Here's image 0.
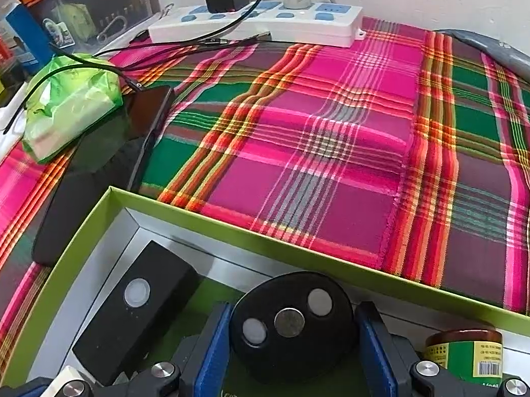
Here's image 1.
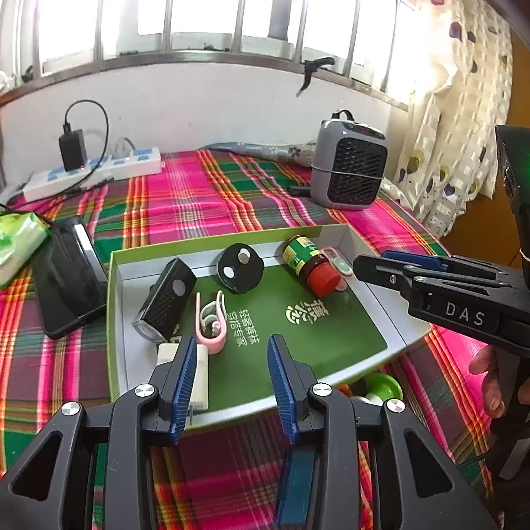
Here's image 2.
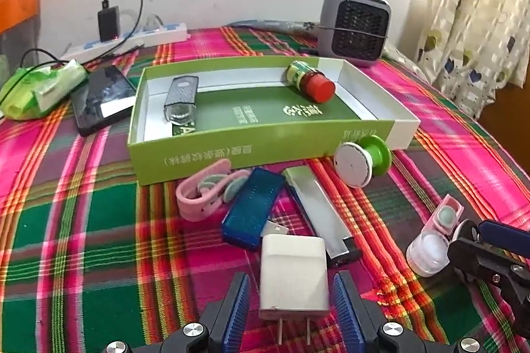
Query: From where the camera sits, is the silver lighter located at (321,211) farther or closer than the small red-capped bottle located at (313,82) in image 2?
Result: closer
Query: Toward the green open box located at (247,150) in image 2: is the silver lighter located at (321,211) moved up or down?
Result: up
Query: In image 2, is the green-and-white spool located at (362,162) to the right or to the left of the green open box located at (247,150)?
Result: right
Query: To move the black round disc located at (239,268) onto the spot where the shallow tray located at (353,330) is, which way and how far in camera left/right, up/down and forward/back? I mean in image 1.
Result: right: 9.8 centimeters, then down: 5.3 centimeters, then back: 1.7 centimeters
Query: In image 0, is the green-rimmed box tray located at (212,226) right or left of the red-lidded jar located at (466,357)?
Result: left
